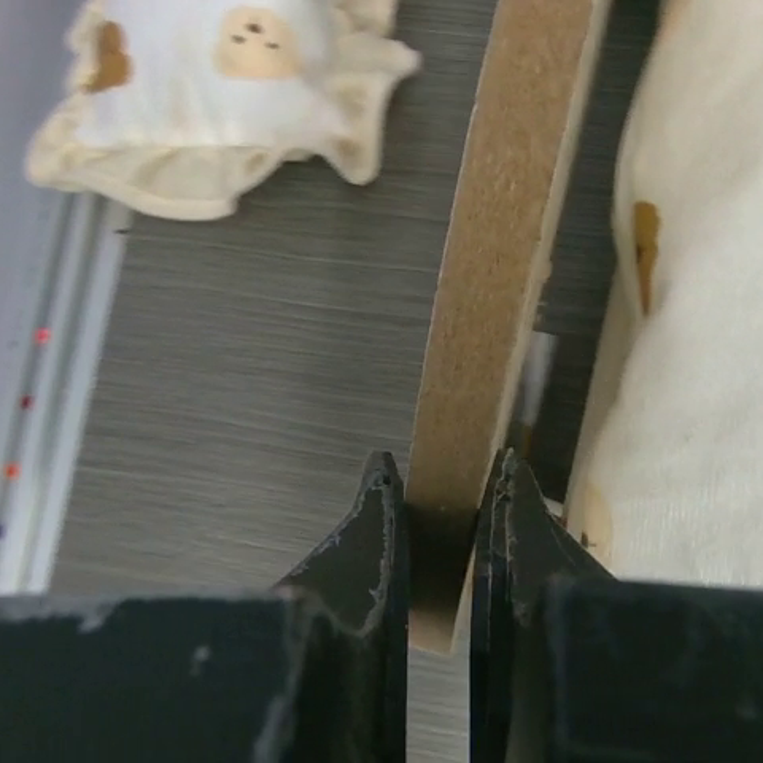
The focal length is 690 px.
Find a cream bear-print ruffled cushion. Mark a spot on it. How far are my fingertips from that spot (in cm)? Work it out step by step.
Where the fingertips would meet: at (452, 468), depth ≈ 14.9 cm
Cream bear-print ruffled cushion: at (226, 88), depth ≈ 30.2 cm
Ahead = object depth − fingertip depth = 30.2 − 14.9 = 15.3 cm
Right of the fingertips ≈ -10.3 cm
Down from the fingertips ≈ -14.9 cm
Total distance = √(ahead² + right² + down²) = √(15.3² + (-10.3)² + (-14.9)²) = 23.7 cm
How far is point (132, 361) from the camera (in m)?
0.348
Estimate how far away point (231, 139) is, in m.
0.307
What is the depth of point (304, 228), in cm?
35.4
